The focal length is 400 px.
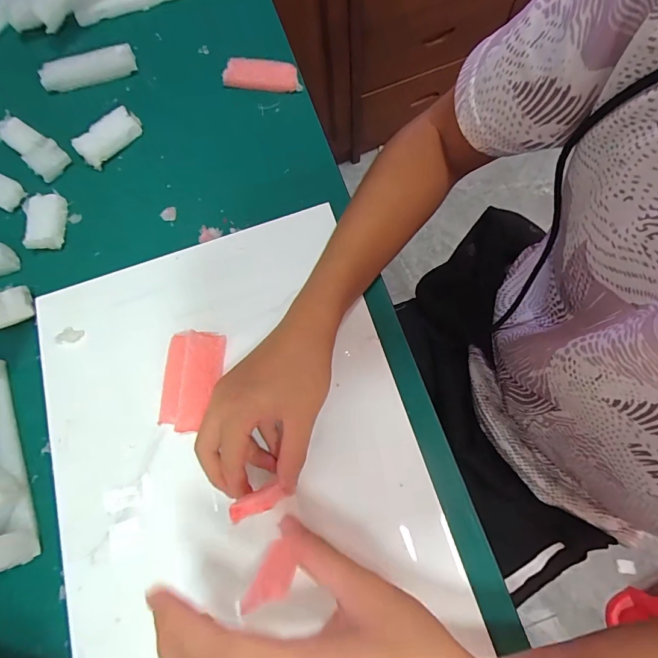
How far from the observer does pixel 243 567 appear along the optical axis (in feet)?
1.01

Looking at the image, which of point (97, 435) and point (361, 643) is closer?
point (361, 643)

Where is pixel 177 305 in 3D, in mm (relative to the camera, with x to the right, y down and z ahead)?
(-141, -22, 373)

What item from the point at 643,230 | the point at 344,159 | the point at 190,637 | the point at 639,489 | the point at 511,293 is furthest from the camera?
the point at 344,159

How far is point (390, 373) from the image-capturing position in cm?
34.6

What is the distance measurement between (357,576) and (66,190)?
1.489 ft

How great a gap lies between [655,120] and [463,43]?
984mm

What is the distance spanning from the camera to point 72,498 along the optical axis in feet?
1.09

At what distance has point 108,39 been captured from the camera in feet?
1.53

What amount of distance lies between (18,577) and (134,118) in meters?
0.44

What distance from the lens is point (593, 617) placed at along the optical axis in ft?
2.86

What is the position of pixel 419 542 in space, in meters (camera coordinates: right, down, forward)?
(0.069, 0.162, 0.304)

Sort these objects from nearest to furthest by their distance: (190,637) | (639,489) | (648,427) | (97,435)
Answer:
(190,637) < (648,427) < (639,489) < (97,435)

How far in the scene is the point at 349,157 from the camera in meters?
1.25

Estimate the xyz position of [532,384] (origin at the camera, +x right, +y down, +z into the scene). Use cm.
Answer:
(17.1, 4.6, 33.5)

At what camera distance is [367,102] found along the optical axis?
1.04 meters

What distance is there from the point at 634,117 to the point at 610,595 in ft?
3.57

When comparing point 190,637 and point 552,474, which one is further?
point 552,474

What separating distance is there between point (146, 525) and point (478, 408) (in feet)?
1.13

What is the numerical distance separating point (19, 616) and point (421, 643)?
323 mm

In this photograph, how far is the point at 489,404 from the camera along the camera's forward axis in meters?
0.44

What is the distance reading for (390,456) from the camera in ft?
1.06

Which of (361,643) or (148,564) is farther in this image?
(148,564)
